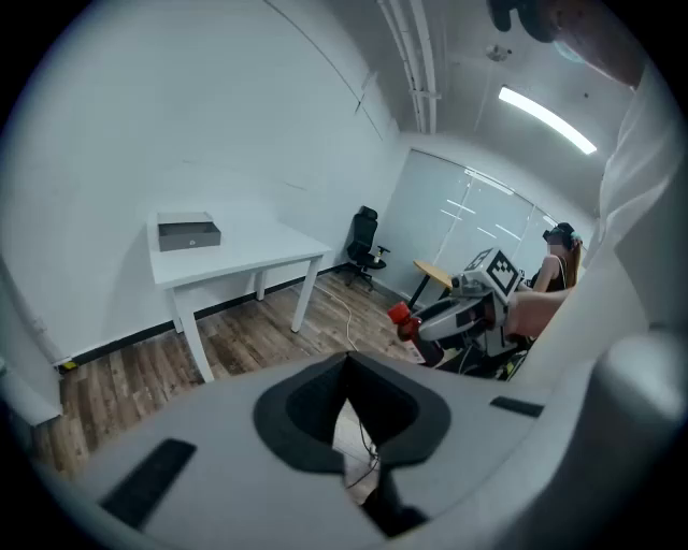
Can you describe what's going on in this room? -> This is a fisheye view of a room with pale walls, a wood-look floor and frosted glass panels at the back. A table with an open box on it stands by the wall, and an office chair sits in the corner. On the right, an arm reaches out with a handheld device bearing a black-and-white marker, and another person is in the background.
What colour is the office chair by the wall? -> The office chair is black.
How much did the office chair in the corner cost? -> Can't tell from the photo.
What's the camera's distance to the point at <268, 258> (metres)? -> 0.62 m
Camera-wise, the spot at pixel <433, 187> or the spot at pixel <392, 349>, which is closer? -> the spot at pixel <392, 349>
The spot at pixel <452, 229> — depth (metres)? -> 2.15 m
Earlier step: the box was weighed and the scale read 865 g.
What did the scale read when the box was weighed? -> The scale read 865 g.
